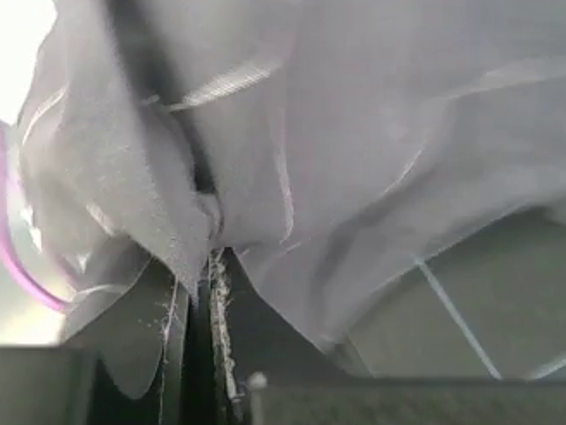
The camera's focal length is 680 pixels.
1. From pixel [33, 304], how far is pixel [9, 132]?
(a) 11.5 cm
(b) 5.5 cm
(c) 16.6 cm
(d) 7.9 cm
c
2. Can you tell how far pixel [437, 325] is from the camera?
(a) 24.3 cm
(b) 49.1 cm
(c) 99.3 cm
b
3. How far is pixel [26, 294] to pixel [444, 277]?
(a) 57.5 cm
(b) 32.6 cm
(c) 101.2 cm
b
